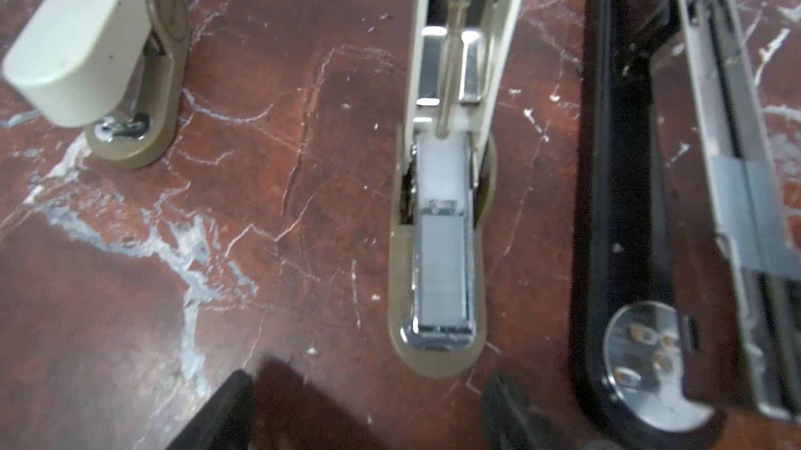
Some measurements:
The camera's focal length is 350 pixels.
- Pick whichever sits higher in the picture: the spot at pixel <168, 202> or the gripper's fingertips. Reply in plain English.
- In the picture, the spot at pixel <168, 202> appears higher than the gripper's fingertips.
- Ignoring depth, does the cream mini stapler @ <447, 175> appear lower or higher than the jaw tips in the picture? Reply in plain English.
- In the picture, the cream mini stapler @ <447, 175> appears higher than the jaw tips.
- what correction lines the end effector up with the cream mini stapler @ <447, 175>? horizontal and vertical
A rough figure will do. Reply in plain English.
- 1 inch to the right and 2 inches up in the gripper's frame.
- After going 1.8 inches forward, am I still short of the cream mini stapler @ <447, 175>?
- No
